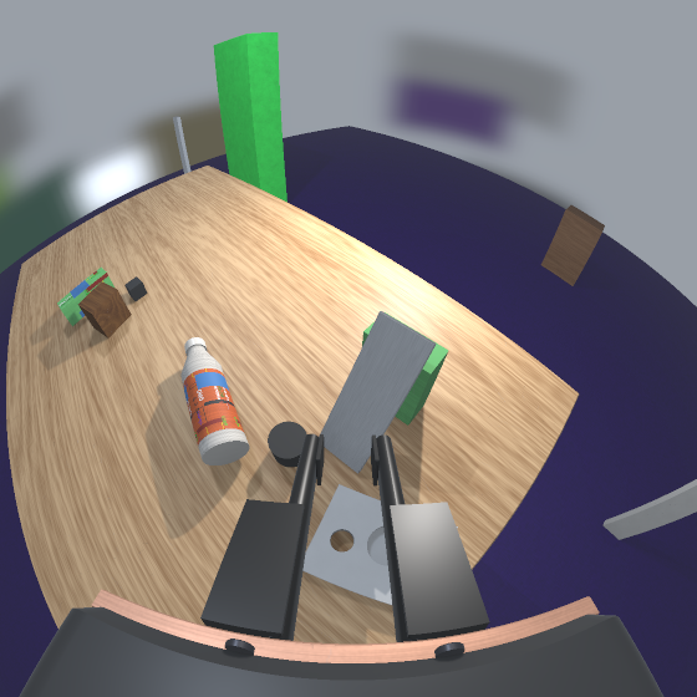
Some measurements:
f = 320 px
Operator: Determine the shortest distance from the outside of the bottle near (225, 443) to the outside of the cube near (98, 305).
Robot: 19 cm
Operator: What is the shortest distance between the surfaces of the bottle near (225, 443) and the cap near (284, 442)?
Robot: 2 cm
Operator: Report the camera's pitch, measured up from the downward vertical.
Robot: 39°
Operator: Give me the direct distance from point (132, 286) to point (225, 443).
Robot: 38 cm
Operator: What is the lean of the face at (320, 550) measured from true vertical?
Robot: 90°
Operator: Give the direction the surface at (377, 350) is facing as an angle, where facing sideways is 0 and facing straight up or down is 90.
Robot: 36°
